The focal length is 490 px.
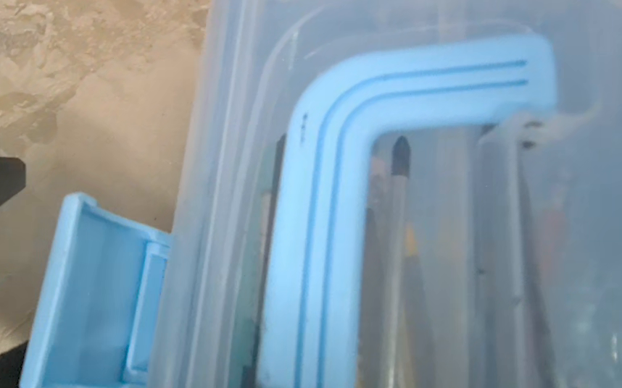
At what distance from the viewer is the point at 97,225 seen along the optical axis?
0.127 m

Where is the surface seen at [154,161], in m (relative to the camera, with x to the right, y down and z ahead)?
(-0.079, -0.015, 0.239)

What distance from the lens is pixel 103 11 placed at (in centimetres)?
26.1

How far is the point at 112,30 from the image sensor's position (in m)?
0.258

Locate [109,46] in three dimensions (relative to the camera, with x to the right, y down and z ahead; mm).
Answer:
(-113, -78, 255)

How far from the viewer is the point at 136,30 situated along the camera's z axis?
0.259 meters

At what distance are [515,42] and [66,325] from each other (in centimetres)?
11.5

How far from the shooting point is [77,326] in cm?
12.2

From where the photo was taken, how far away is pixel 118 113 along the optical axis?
0.245 m

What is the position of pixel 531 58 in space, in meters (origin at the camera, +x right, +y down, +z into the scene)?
(0.036, -0.023, 0.099)

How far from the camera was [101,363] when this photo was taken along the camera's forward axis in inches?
5.16

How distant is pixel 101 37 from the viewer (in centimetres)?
25.7

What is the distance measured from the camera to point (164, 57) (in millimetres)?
255
